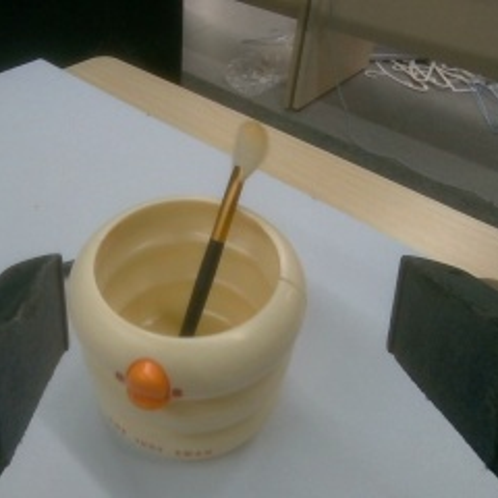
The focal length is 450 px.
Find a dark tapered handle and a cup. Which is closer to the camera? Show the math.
Dark tapered handle: at (214, 245), depth ≈ 19.8 cm
Cup: at (185, 389), depth ≈ 16.5 cm
Compare the depths: 16.5 < 19.8
Answer: cup
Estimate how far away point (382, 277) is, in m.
0.315
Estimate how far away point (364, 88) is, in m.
1.896
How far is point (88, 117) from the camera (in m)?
0.462
